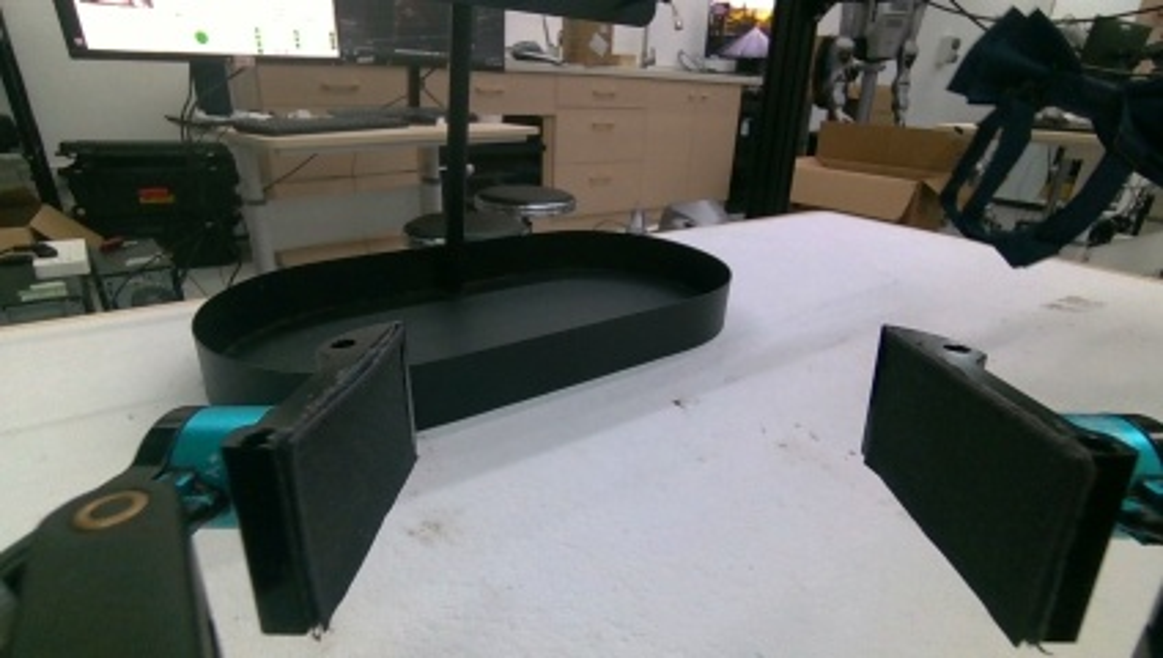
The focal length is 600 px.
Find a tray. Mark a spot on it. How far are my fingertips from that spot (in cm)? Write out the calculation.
Where the fingertips would meet: pixel (632, 368), depth ≈ 11.4 cm
Tray: pixel (536, 311), depth ≈ 39.1 cm
Forward = object depth − fingertip depth = 39.1 − 11.4 = 27.7 cm
Right of the fingertips ≈ -3.9 cm
Down from the fingertips ≈ -1.9 cm
Straight-line distance = √(forward² + right² + down²) = √(27.7² + (-3.9)² + (-1.9)²) = 28.0 cm
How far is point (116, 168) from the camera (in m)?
2.22
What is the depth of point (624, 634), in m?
0.16
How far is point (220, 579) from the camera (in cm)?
16.7
